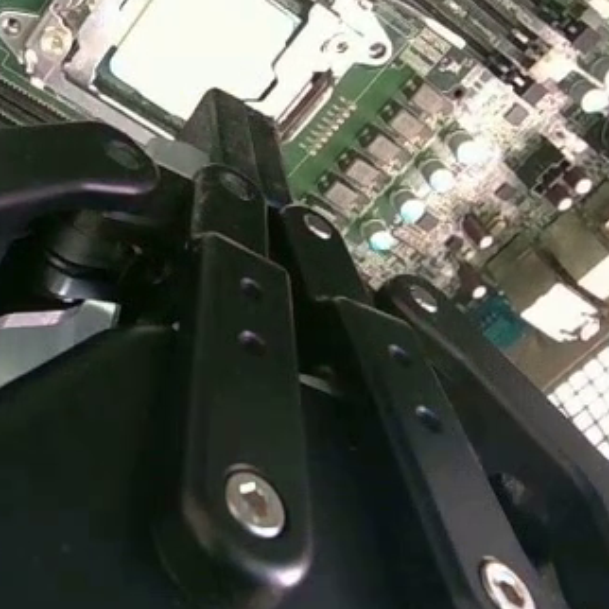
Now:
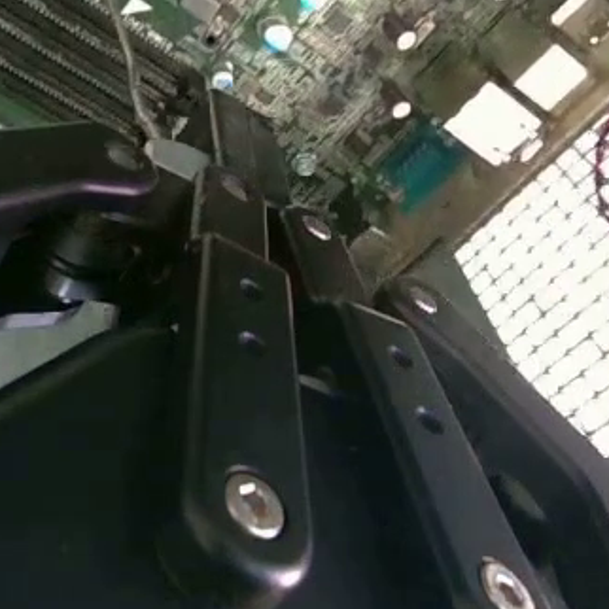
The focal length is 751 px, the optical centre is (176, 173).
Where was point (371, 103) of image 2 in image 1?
[450, 280]
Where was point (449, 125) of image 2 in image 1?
[524, 314]
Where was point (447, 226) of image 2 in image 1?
hidden
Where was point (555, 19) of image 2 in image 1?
[606, 226]
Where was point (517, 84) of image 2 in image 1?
[580, 282]
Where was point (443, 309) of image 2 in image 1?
on the gripper
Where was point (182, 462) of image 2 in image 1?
on the gripper
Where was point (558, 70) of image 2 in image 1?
out of view
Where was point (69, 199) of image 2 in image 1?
on the gripper
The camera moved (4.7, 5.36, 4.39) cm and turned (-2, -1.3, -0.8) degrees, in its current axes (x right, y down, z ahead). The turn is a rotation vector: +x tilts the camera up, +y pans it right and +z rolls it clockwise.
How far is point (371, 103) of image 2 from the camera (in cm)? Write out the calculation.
Same point in image 1: (450, 280)
Lens distortion: small
Corrected for the turn = (450, 280) rotated by (2, 1.3, 0.8) degrees = (467, 258)
Parallax in y = 258 - 103 = 155 px
Pixels from centre = 258 - 173 = 85 px
Depth = (focal length * move down - pixels from centre * move ahead) / parallax = (751 * 5.36 - 85 * 4.39) / 155 = (4025.36 - 373.15) / 155 = 3652.21 / 155 = 23.6 cm
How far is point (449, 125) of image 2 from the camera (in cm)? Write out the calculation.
Same point in image 1: (524, 314)
Lens distortion: small
Corrected for the turn = (524, 314) rotated by (2, 1.3, 0.8) degrees = (541, 293)
Parallax in y = 293 - 125 = 168 px
Pixels from centre = 293 - 173 = 120 px
Depth = (focal length * move down - pixels from centre * move ahead) / parallax = (751 * 5.36 - 120 * 4.39) / 168 = (4025.36 - 526.8) / 168 = 3498.56 / 168 = 20.8 cm
